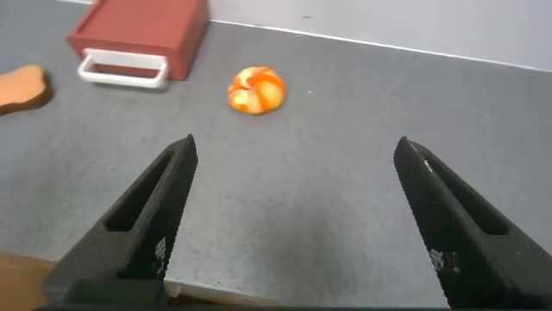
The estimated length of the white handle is sixteen centimetres.
